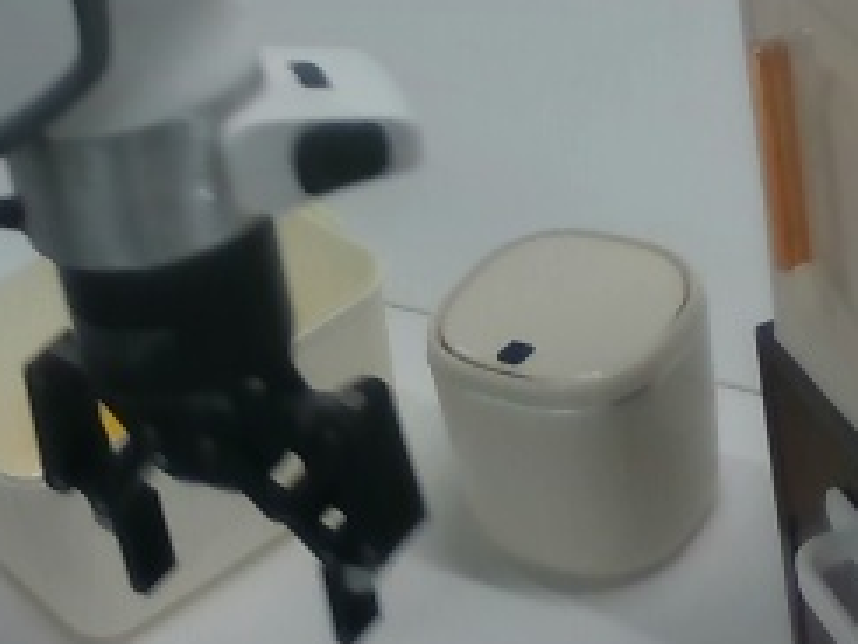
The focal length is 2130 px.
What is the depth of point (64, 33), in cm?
59.1
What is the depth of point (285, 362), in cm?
70.6
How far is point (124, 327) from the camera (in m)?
0.682
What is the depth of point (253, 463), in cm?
71.7
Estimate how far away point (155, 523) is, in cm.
79.6
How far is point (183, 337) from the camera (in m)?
0.680
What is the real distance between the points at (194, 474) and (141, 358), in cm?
7.3
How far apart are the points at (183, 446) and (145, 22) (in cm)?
17.5
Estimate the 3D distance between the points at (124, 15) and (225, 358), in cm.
12.7
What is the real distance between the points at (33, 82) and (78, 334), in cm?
13.6
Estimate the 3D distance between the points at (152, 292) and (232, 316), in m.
0.029
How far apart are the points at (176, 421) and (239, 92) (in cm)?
13.5
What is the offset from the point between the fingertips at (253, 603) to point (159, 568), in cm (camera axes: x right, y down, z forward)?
-3.6, -1.0, 2.2
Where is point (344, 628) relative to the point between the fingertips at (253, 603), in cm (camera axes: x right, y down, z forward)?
3.2, 0.2, -3.9
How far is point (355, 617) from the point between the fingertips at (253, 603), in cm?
5.2
